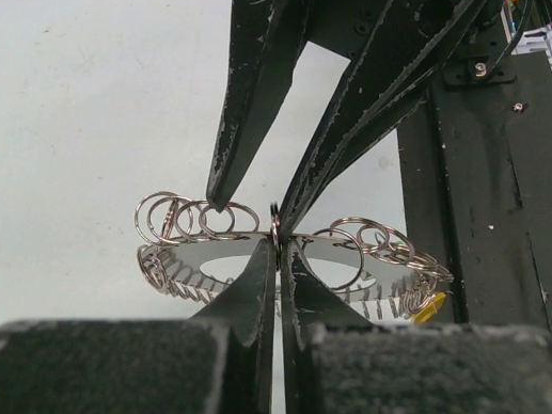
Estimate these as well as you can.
How far off is the surface at (336, 166) from whoever took this picture? Answer: 5.2 inches
Which is closer: the surface at (200, 391), the surface at (71, 189)? Answer: the surface at (200, 391)
Quick one: depth of the surface at (468, 254)? Answer: 14.3 inches
What distance separates the surface at (88, 54) from the camera? Answer: 21.7 inches
Need the closer of the surface at (257, 107) and the surface at (3, 17) to the camera. Answer: the surface at (257, 107)
what is distance between the surface at (257, 107) and the surface at (3, 17) Answer: 26.5 inches
Straight-line distance, the surface at (71, 189) to the surface at (468, 254)? Answer: 16.4 inches
